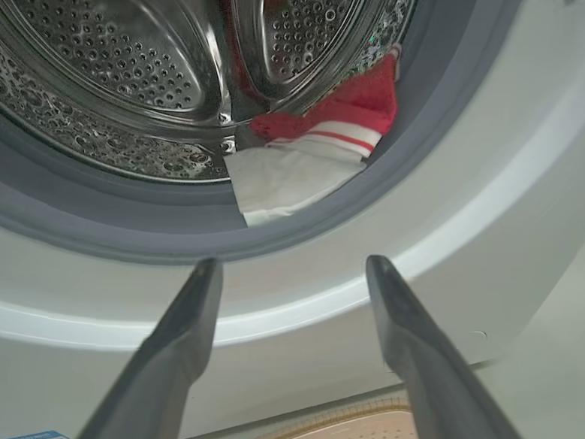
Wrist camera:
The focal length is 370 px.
Does the point at (577,92) fall at a range of less than 10 cm from the camera?
no
Of the two, the point at (502,390) and the point at (493,96), which one is farther back?
the point at (502,390)
Can you tell how far the point at (574,96) is from the camera?
18.6 cm
The point at (73,274) is how far from the camera?
21.9 cm
